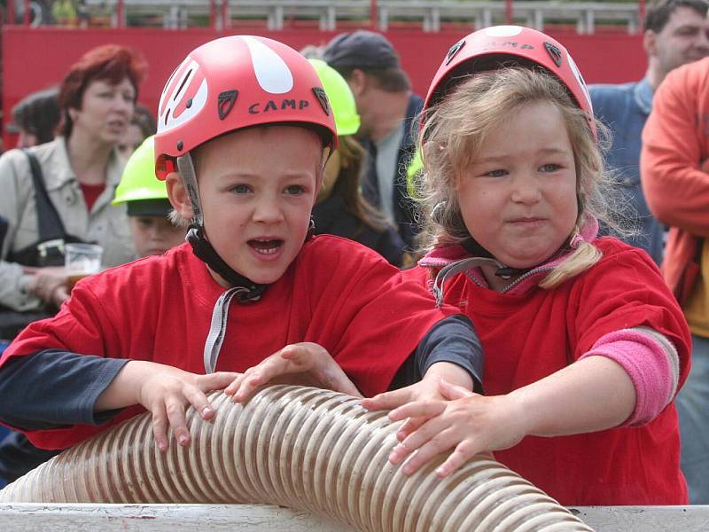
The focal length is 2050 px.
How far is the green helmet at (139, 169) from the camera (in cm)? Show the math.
Edge pixels: (153, 135), (153, 200)
Actual size ≈ 25.9 cm
Size in pixels = 200 - 135 = 65 px
Depth = focal length × actual size / size in pixels = 2050 × 25.9 / 65 = 816.8 cm
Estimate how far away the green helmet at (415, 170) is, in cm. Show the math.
Edge pixels: (418, 149), (410, 197)
Actual size ≈ 15.1 cm
Size in pixels = √((418 - 410)² + (197 - 149)²) = 49 px
Depth = focal length × actual size / size in pixels = 2050 × 15.1 / 49 = 631.7 cm
